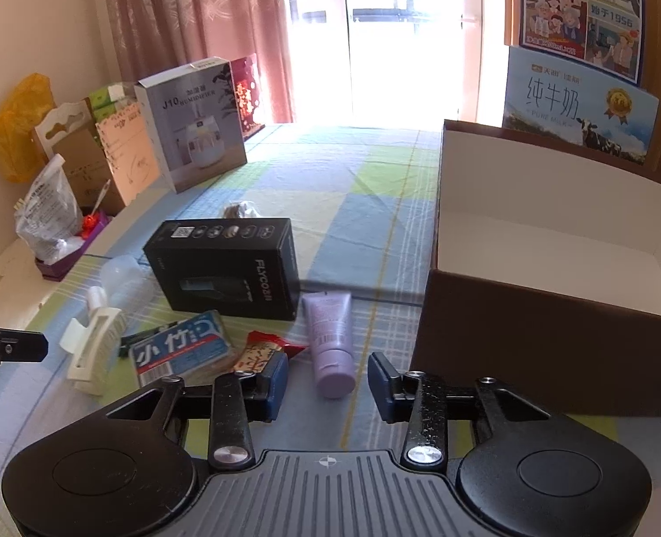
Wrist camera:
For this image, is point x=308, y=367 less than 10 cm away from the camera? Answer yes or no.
No.
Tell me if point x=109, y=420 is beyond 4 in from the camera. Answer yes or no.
No.
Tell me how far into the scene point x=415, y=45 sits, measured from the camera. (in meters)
1.267 m.
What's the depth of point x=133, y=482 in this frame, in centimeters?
4.1 cm.
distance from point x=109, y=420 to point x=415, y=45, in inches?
66.6 in.
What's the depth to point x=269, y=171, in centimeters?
48.9 cm.
